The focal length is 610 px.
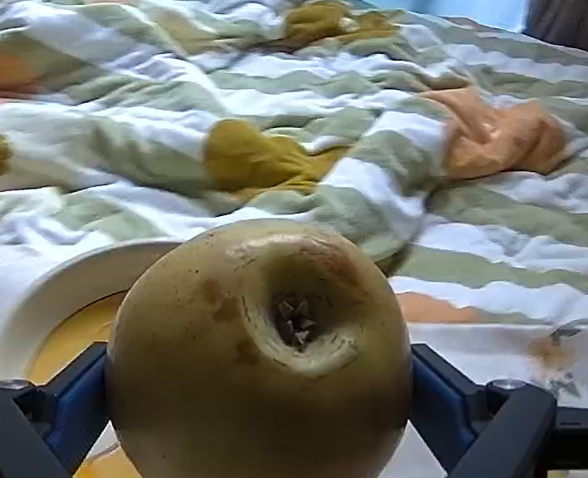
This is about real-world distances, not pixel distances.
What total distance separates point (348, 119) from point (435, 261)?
277 mm

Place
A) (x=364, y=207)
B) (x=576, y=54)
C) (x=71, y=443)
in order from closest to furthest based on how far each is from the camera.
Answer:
1. (x=71, y=443)
2. (x=364, y=207)
3. (x=576, y=54)

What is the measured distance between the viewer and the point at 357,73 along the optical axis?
983mm

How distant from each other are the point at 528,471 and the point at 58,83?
955 mm

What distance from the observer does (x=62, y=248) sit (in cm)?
67.1

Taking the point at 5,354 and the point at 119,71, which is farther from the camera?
the point at 119,71

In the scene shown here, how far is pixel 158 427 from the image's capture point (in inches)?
4.17

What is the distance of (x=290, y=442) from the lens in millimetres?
102

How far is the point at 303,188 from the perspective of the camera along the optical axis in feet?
2.299

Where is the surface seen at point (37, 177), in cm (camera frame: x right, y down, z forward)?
(-33.1, -7.8, 75.5)

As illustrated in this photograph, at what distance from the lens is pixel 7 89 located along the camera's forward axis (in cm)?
87.6

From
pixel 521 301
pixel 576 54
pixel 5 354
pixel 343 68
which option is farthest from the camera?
pixel 576 54

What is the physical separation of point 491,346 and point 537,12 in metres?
1.138

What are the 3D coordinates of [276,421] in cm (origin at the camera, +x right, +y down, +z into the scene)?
(-0.3, 3.1, 10.1)

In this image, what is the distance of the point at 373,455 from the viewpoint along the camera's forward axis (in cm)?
11.1

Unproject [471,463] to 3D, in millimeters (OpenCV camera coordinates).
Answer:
(23, 29, 74)

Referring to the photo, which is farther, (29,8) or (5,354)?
(29,8)

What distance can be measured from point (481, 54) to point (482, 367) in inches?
33.16

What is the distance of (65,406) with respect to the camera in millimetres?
101

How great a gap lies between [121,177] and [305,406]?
71.7cm

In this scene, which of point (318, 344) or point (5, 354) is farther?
point (5, 354)

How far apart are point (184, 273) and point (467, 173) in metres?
0.751

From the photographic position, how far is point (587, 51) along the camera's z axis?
1158 mm
